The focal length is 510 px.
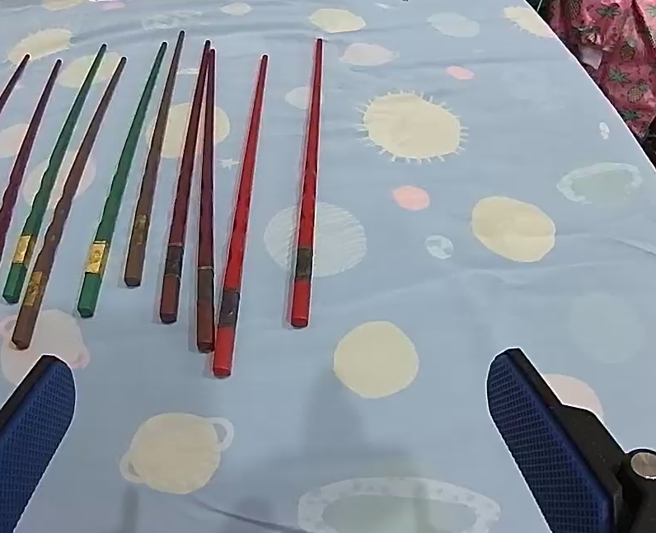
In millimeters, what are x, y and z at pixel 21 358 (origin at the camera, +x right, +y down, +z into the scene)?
(-137, 45, 199)

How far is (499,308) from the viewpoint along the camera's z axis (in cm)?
23.0

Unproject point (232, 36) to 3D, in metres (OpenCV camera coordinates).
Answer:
(-0.073, -0.179, 0.366)

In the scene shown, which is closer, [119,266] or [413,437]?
[413,437]

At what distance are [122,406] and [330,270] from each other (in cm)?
11.2

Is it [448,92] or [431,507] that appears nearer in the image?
[431,507]

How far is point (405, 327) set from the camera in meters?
0.223

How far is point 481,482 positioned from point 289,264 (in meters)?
0.131

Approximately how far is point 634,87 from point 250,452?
109.7 cm

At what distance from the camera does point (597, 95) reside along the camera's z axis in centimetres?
35.2

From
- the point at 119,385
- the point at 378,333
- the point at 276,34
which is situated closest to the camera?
the point at 119,385

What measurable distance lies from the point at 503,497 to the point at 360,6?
15.61 inches

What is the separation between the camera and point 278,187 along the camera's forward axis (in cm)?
27.0

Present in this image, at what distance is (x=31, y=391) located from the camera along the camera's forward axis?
3.50 inches

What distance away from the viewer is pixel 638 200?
0.920 feet

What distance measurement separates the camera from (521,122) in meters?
0.318

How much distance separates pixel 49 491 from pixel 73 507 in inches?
0.49

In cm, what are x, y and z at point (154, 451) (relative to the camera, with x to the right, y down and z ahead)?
(-6.6, 7.4, 18.3)

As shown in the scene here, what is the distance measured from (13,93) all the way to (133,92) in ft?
0.345

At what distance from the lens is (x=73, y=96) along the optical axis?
1.032 ft

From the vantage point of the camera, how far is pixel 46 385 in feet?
0.308

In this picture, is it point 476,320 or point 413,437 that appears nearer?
point 413,437

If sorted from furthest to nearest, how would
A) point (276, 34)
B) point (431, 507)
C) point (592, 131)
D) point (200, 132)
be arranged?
point (276, 34) > point (592, 131) > point (200, 132) > point (431, 507)
